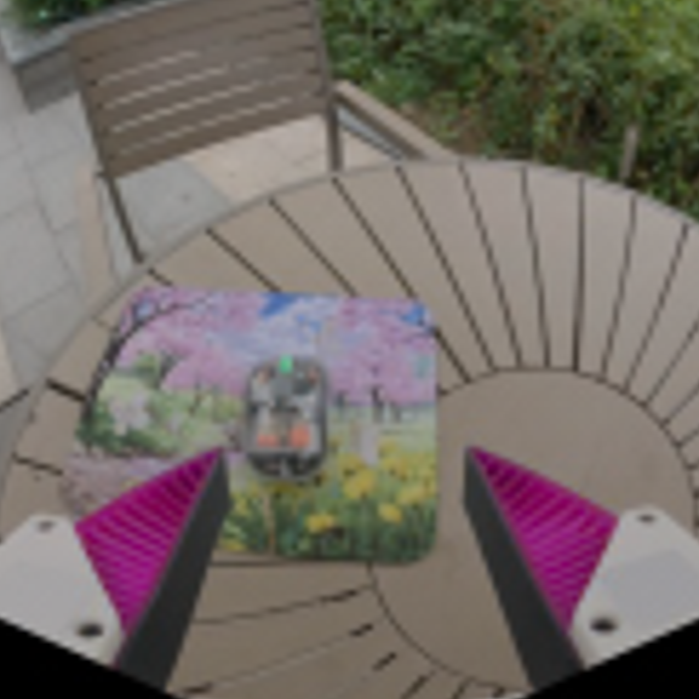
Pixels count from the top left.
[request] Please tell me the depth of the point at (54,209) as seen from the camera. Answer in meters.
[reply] 1.684m
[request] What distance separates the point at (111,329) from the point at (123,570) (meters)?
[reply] 0.354m
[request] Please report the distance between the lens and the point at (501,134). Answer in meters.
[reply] 1.822m
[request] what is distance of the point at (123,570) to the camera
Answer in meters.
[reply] 0.096m
